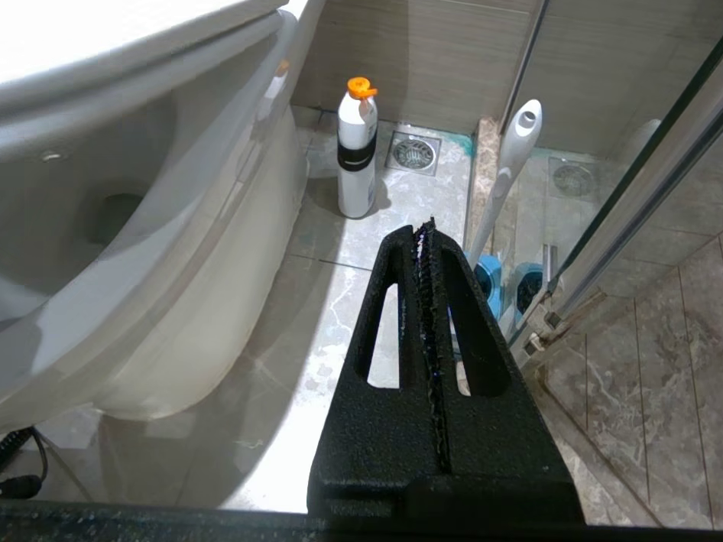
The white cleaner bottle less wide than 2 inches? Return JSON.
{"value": false}
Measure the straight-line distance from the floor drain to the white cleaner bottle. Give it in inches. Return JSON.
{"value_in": 10.7}
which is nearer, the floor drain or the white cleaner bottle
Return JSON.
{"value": "white cleaner bottle"}
